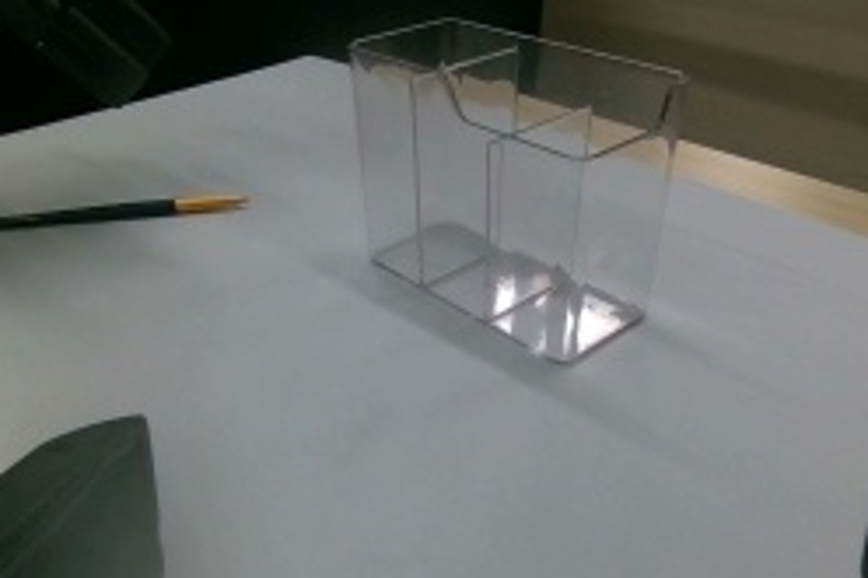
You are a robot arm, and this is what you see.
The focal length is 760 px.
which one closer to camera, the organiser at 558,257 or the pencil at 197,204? the organiser
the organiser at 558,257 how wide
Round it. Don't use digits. five inches
